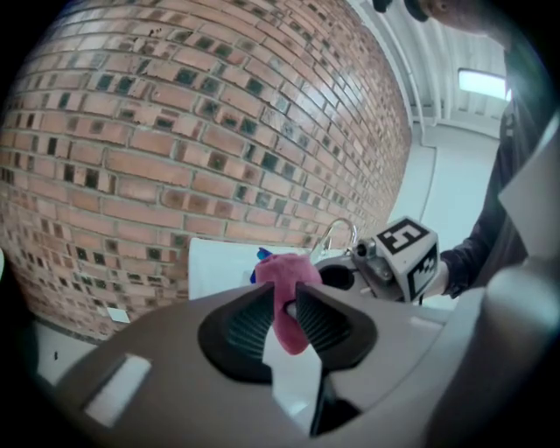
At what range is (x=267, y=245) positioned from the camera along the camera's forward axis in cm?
51.4

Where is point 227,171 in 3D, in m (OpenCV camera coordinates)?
(-0.149, -0.140, 0.334)

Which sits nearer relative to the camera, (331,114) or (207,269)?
(207,269)

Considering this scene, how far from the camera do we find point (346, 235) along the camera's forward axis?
847 mm

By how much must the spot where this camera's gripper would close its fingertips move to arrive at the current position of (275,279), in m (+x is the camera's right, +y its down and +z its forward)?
(-0.015, 0.013, 0.034)

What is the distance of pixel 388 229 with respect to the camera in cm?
14.9

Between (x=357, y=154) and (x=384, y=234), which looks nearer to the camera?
(x=384, y=234)

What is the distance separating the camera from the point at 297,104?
0.347 metres

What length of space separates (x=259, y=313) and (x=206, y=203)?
342mm

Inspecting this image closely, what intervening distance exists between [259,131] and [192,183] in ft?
0.771

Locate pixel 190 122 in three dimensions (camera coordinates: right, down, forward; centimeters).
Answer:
(-22.0, -24.2, 23.5)

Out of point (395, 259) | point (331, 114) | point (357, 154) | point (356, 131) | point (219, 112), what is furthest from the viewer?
point (357, 154)

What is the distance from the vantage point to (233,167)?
13.36 inches

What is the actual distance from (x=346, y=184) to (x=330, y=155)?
0.674 ft

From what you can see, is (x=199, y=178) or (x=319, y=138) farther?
(x=319, y=138)

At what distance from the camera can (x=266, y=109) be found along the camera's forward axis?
0.314 meters

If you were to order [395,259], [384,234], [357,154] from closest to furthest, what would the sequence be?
1. [395,259]
2. [384,234]
3. [357,154]

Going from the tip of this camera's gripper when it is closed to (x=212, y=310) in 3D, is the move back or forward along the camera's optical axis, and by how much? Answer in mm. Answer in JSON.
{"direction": "back", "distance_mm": 53}

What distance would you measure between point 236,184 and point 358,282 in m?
0.365

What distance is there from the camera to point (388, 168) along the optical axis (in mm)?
893

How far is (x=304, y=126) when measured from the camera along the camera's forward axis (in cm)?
39.6

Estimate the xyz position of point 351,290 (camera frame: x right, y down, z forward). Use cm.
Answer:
(8.1, 8.0, 13.2)

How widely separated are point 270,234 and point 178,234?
0.315 meters

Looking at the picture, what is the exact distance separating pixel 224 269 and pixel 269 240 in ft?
0.681

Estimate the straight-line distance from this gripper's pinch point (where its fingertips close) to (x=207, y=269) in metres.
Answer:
0.308

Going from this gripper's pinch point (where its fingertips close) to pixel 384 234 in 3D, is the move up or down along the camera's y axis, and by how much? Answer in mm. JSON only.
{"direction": "up", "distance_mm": 37}

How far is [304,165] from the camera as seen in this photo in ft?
1.508
